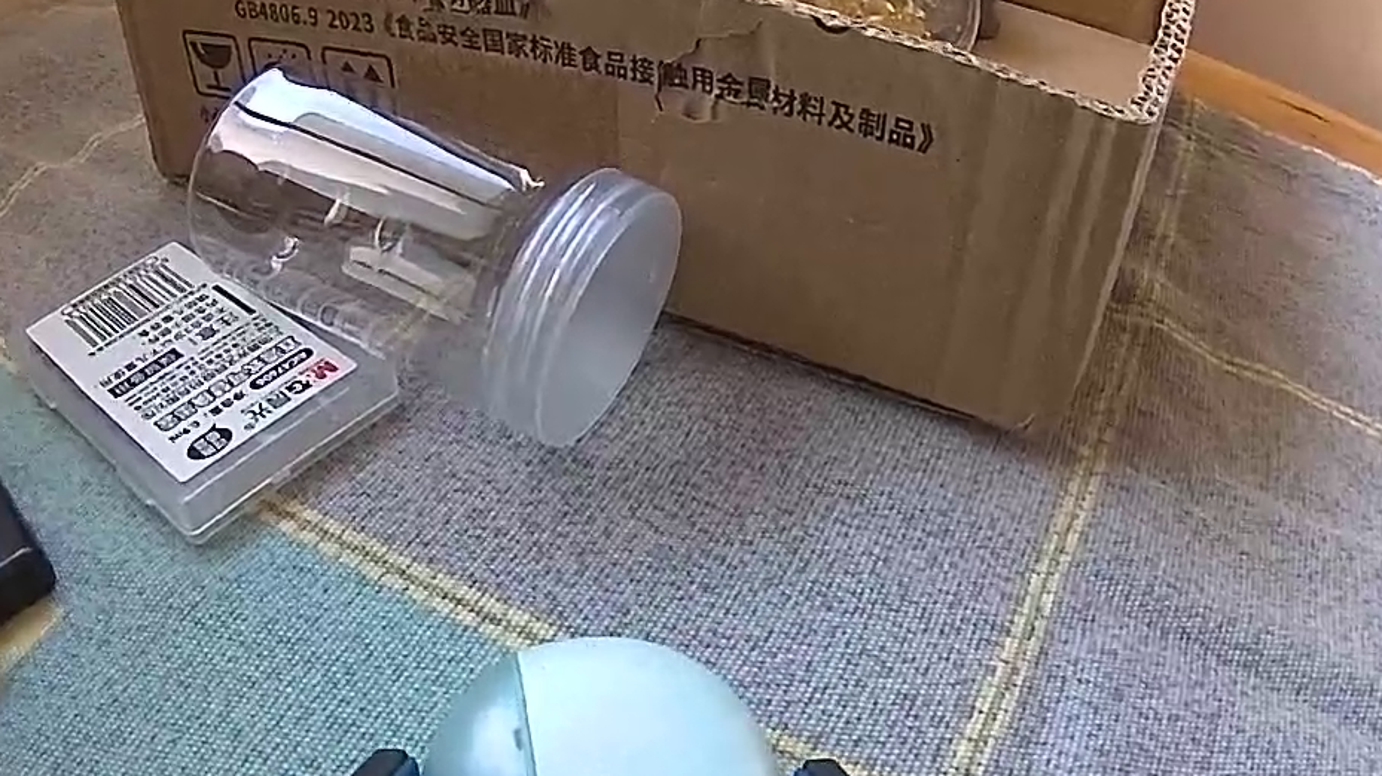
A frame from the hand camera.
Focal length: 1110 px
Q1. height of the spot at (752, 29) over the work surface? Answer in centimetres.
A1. roughly 7.7 cm

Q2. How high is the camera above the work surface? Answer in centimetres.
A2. roughly 15.3 cm

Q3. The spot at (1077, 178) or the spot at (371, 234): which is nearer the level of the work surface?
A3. the spot at (371, 234)

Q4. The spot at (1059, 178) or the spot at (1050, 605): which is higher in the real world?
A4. the spot at (1059, 178)

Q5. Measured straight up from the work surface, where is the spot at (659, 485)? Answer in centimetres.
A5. roughly 0.0 cm

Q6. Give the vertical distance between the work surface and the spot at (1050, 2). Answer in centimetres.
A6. roughly 1.7 cm

